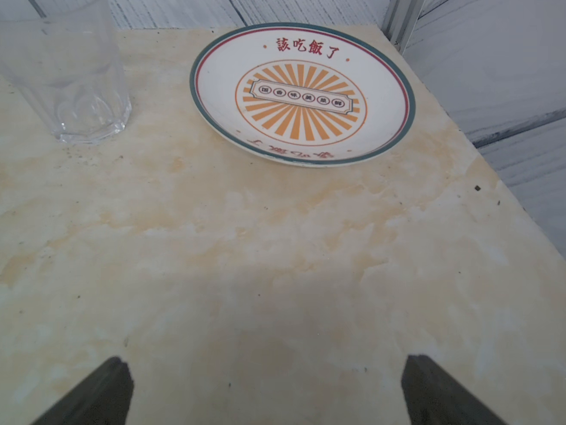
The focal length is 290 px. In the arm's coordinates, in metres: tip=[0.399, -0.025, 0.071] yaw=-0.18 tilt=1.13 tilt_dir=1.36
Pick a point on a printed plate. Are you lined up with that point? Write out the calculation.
Printed plate: at (303, 92)
Where the gripper would land if lowered straight down: (263, 381)
Error right in the picture ≈ 0.031 m
Error up in the picture ≈ 0.214 m
Picture right, in the arm's axes = (cos(yaw), sin(yaw)) = (cos(-0.18), sin(-0.18)) = (0.984, -0.179)
Picture up, in the arm's axes = (-sin(yaw), cos(yaw)) = (0.179, 0.984)
Move = error right × picture right + error up × picture up = 0.031 × (0.984, -0.179) + 0.214 × (0.179, 0.984) = (0.069, 0.205) m
Goal = tip + move = (0.399, -0.025) + (0.069, 0.205) = (0.468, 0.180) m
Distance to move = √(0.069² + 0.205²) = 0.216 m
Lined up (within 0.02 m)? 0.216 ≥ 0.02, so no
